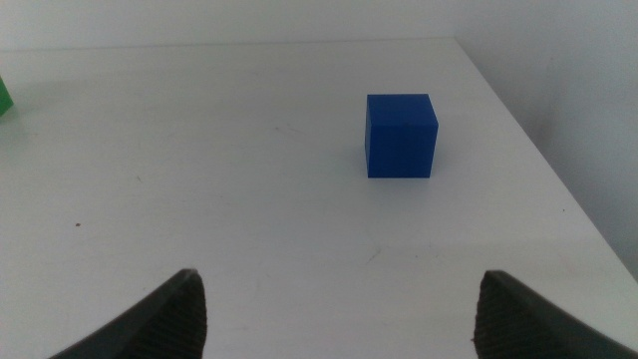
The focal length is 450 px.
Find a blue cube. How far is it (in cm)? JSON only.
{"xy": [402, 124], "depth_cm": 34.2}
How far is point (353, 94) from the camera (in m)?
0.49
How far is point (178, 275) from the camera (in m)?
0.11
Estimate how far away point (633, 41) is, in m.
0.46
